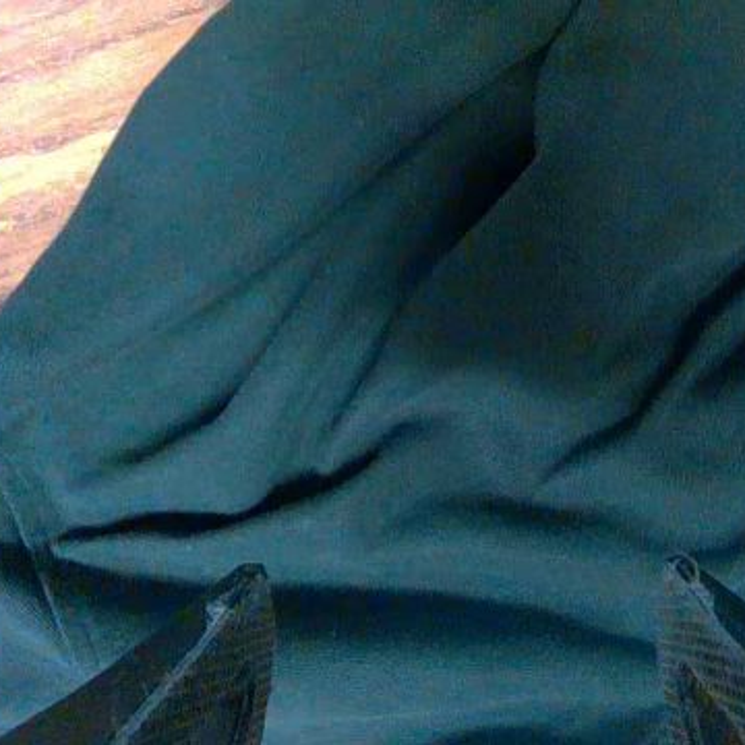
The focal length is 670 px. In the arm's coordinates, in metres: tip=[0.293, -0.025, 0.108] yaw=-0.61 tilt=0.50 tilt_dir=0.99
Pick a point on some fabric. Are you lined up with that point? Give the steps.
Fabric: at (537, 296)
Going straight down, the gripper lands at: (466, 505)
Error right in the picture ~ 0.023 m
Error up in the picture ~ 0.066 m
Picture right, in the arm's axes = (cos(yaw), sin(yaw)) = (cos(-0.61), sin(-0.61)) = (0.820, -0.573)
Picture up, in the arm's axes = (-sin(yaw), cos(yaw)) = (0.573, 0.820)
Move = error right * picture right + error up * picture up = 0.023 * (0.820, -0.573) + 0.066 * (0.573, 0.820) = (0.057, 0.041) m
New position = tip + move = (0.293, -0.025) + (0.057, 0.041) = (0.350, 0.016) m
Length of the move = sqrt(0.057**2 + 0.041**2) = 0.070 m
Lined up (within 0.02 m)? 0.070 >= 0.02, so no
